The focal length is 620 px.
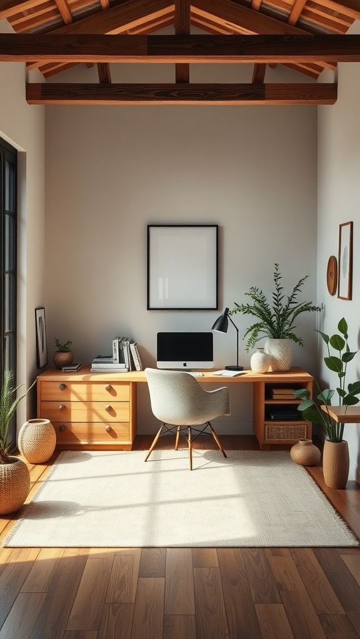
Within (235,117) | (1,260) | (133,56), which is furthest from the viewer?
(235,117)

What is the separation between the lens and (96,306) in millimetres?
5480

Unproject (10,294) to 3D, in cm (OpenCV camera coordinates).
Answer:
(-128, -19, 472)

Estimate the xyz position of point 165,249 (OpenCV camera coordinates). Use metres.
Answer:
(-0.12, -0.62, 5.44)

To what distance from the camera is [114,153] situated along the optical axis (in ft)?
17.8

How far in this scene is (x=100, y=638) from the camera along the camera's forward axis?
7.48 feet

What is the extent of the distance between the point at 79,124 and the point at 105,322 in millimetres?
1742

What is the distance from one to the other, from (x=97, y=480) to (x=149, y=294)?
184 cm

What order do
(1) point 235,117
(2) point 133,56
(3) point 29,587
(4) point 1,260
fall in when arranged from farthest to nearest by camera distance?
(1) point 235,117 → (4) point 1,260 → (2) point 133,56 → (3) point 29,587

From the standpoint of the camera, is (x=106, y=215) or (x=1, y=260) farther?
(x=106, y=215)

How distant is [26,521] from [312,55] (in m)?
3.12

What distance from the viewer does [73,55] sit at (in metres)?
3.61

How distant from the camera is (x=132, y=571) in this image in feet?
9.30

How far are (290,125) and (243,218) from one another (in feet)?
2.97

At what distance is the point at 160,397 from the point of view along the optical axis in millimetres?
4406

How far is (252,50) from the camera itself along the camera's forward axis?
3.64 meters

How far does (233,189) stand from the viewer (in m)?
5.43

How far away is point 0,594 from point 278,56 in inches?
126

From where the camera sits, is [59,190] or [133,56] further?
[59,190]

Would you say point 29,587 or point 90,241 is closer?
point 29,587

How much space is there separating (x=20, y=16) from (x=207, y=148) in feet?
6.07

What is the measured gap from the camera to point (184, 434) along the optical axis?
5480mm

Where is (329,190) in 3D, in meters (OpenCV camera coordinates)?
(1.21, -1.04, 5.02)
